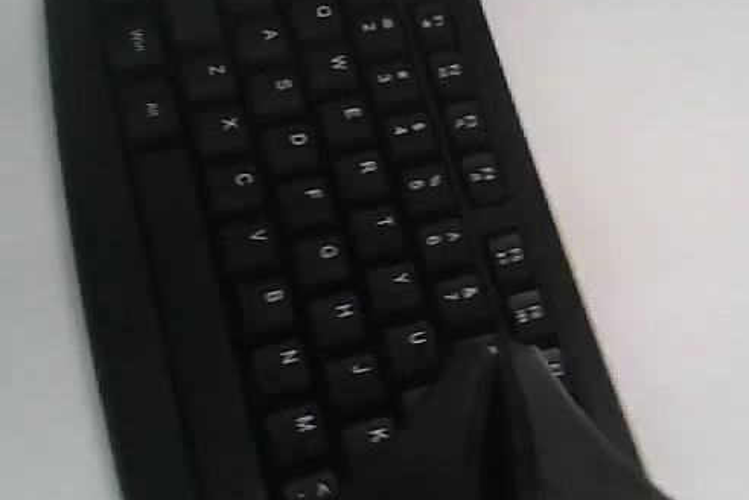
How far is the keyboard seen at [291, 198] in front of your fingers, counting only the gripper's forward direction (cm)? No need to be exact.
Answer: Still 12 centimeters.
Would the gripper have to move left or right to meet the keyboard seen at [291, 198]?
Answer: Left, no doubt.
